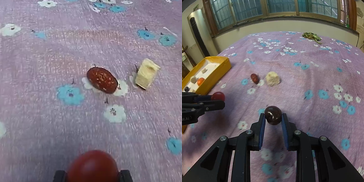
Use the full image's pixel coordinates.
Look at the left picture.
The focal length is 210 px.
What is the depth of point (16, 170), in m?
0.14
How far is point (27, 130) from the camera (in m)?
0.16
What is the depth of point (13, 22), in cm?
22.0
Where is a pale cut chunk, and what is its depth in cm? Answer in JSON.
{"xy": [147, 73], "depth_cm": 18.9}
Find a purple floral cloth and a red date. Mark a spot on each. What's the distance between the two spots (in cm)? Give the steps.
Purple floral cloth: pixel (33, 78), depth ≈ 18.3 cm
Red date: pixel (102, 79), depth ≈ 18.1 cm
Gap in the image plane ≈ 6.2 cm
Depth gap = 18.3 − 18.1 = 0.2 cm
Total distance = √(gap in the image plane² + depth gap²) = √(6.2² + 0.2²) = 6.2 cm
